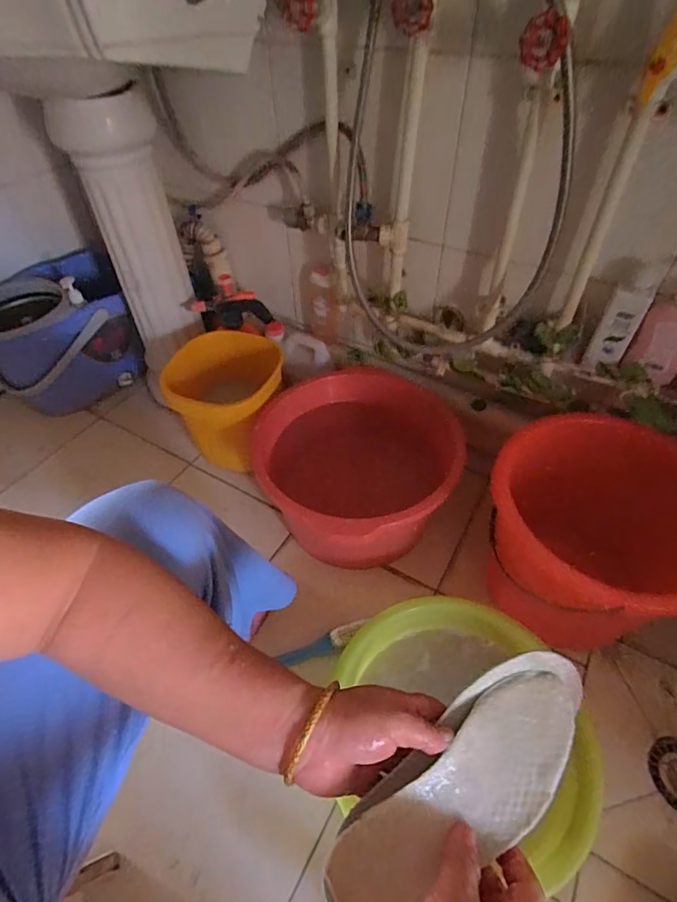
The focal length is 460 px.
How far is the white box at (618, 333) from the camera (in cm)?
66.3
